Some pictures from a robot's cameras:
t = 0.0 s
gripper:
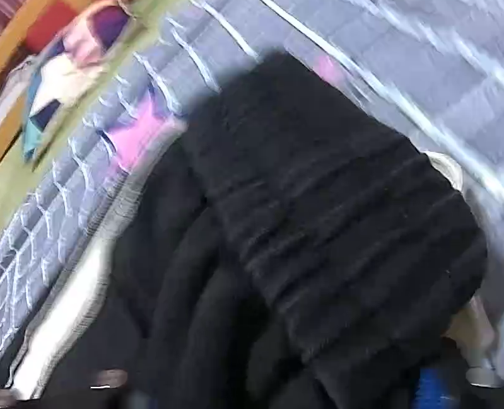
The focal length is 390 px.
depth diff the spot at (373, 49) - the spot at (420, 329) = 11.6 centimeters
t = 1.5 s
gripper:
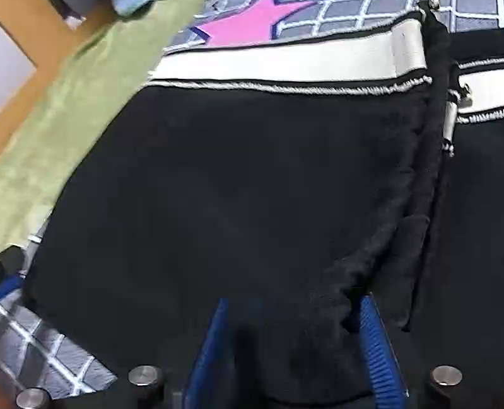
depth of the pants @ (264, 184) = 21.6 centimeters
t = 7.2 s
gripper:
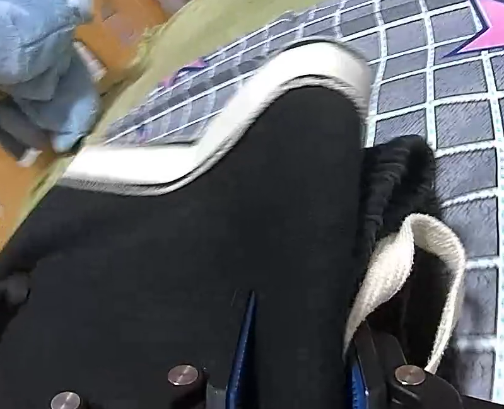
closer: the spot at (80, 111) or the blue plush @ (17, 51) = the blue plush @ (17, 51)
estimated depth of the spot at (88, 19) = 73.2 centimeters
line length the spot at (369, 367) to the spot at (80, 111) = 86.3 centimeters
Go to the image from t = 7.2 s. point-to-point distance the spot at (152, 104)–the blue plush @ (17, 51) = 40.1 centimeters
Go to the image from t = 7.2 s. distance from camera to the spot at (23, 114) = 83.0 centimeters
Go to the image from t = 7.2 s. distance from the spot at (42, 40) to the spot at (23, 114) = 22.7 centimeters
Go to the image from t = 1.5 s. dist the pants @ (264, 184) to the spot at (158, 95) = 15.9 centimeters
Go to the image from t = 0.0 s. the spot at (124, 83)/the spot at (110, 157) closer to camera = the spot at (110, 157)
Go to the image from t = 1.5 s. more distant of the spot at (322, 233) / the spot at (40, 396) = the spot at (322, 233)
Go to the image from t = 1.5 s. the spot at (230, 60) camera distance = 29.3 centimeters
